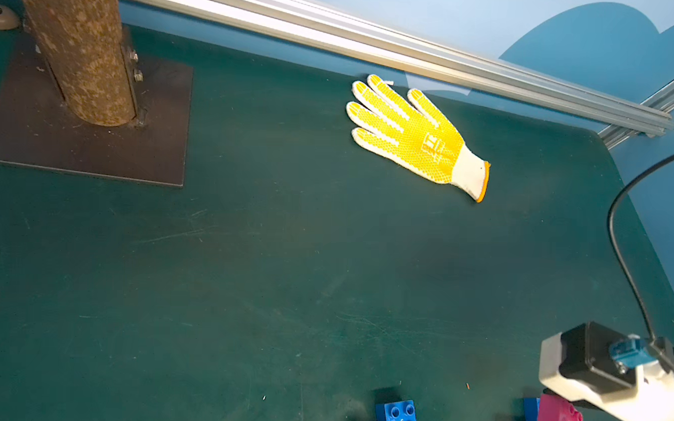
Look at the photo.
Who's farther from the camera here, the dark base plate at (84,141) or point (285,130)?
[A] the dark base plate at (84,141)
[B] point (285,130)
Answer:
[B] point (285,130)
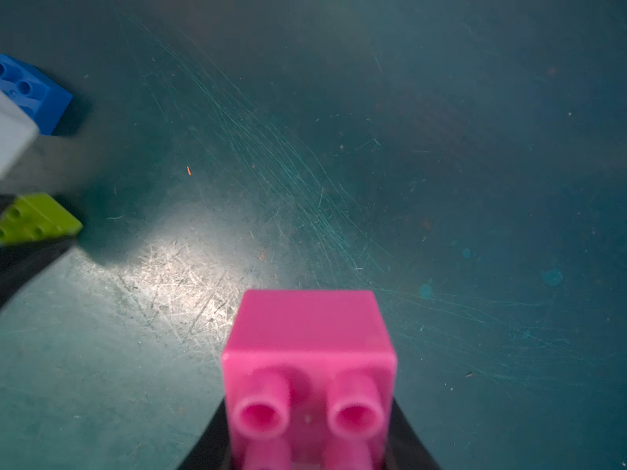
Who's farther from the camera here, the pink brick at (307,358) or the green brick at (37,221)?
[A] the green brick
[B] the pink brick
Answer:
[A] the green brick
